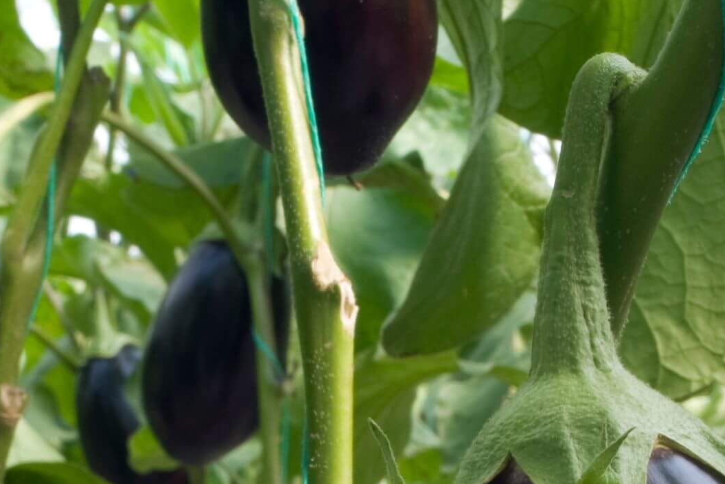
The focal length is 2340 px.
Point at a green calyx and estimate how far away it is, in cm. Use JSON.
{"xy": [582, 360], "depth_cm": 58.2}
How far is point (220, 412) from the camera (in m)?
1.06
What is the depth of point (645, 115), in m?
0.55
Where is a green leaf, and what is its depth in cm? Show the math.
Position in the image: (474, 249)
Opposite edges: (426, 352), (526, 146)
Apparent size = √((526 − 426)² + (352 − 146)²) = 229 px
Physical size ≈ 7.1 cm
Distance from the camera = focal length × physical size / apparent size = 2340 × 7.1 / 229 = 72.6 cm
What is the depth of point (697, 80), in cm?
53.9
